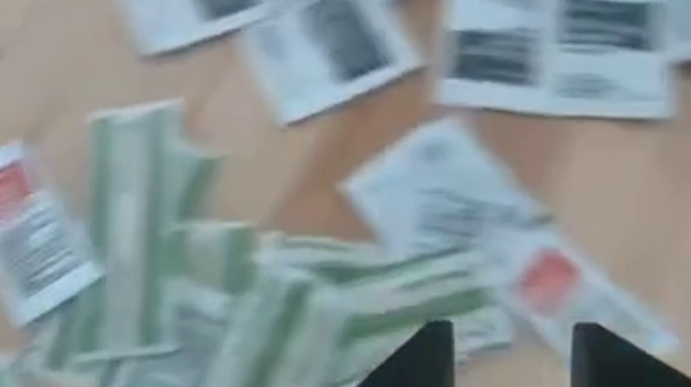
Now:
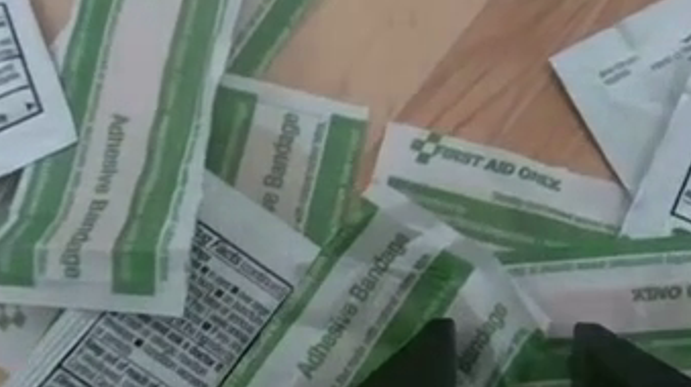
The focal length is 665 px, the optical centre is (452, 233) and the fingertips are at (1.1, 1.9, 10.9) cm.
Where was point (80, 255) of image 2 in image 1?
[119, 331]
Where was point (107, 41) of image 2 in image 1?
[108, 220]
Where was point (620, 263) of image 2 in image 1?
[389, 276]
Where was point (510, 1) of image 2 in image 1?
[315, 157]
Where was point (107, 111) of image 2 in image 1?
[116, 256]
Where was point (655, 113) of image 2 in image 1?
[396, 205]
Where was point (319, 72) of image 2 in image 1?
[218, 210]
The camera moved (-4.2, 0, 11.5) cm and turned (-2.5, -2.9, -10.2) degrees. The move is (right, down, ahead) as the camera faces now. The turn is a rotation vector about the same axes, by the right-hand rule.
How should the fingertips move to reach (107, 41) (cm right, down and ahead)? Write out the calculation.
In image 1: (108, 220)
Lens distortion: small
With the camera's turn undone = (108, 220) rotated by (2.5, 2.9, 10.2) degrees = (158, 135)
Disparity in y = 135 − 41 = 94 px
Pixels from centre = 135 − 233 = -98 px
Depth = (focal length × move down − pixels from centre × move ahead) / disparity = (665 × 0 − (-98) × 11.5) / 94 = (0 − (-1127)) / 94 = 1127 / 94 = 12.0 cm
Right of the camera = (x − centre x) × depth / focal length = (107 − 452) × 12.0 / 665 = -6.2 cm
Down from the camera = (y − centre y) × depth / focal length = (41 − 233) × 12.0 / 665 = -3.5 cm
Offset = (right, down, depth) − fingertips = (-6.2, -3.5, 12.0) − (1.1, 1.9, 10.9) = (-7.3, -5.4, 1.1) cm
Would the fingertips close on that exact spot? no
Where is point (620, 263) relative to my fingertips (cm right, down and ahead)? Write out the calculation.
In image 1: (389, 276)
Lens distortion: small
With the camera's turn undone = (389, 276) rotated by (2.5, 2.9, 10.2) degrees = (419, 238)
Disparity in x = 419 − 620 = -201 px
Pixels from centre = 419 − 452 = -33 px
Depth = (focal length × move right − pixels from centre × move ahead) / disparity = (665 × (-4.2) − (-33) × 11.5) / (-201) = (-2793 − (-379.5)) / (-201) = -2413.5 / (-201) = 12.0 cm
Right of the camera = (x − centre x) × depth / focal length = (620 − 452) × 12.0 / 665 = 3.0 cm
Down from the camera = (y − centre y) × depth / focal length = (263 − 233) × 12.0 / 665 = 0.5 cm
Offset = (right, down, depth) − fingertips = (3.0, 0.5, 12.0) − (1.1, 1.9, 10.9) = (1.9, -1.4, 1.1) cm
Would the fingertips close on that exact spot? maybe
